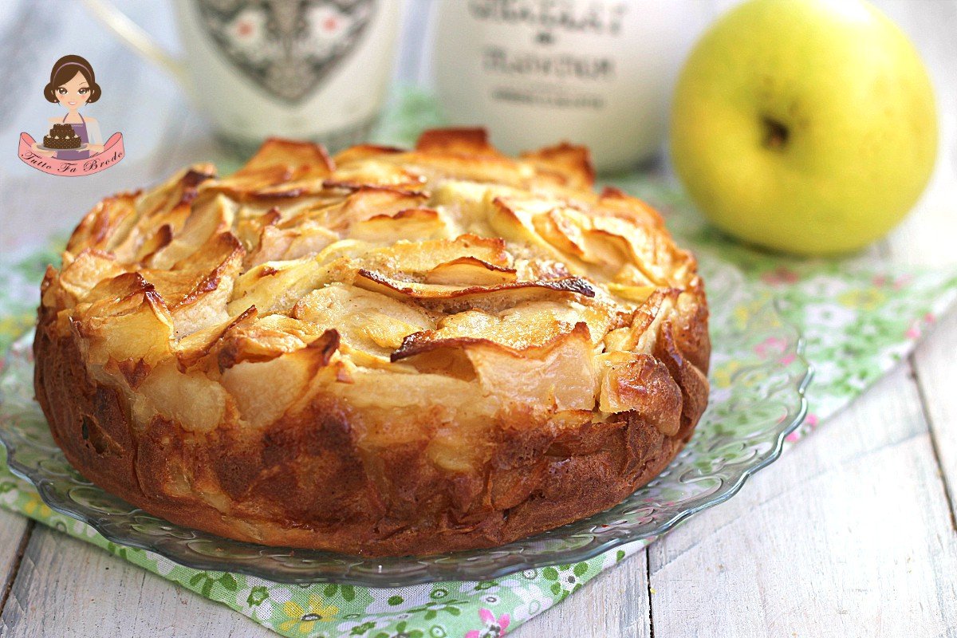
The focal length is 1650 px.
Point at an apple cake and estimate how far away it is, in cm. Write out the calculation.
Location: (373, 344)
Opposite edges: (33, 349), (708, 340)
Span in the image = sqrt((708 - 33)^2 + (349 - 340)^2) = 675 px
True span: about 19.5 cm
Distance from the camera = focal length * true span / span in the image = 1650 * 19.5 / 675 = 47.7 cm
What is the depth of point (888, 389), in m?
0.59
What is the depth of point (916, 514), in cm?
52.8
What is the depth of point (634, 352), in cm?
48.3
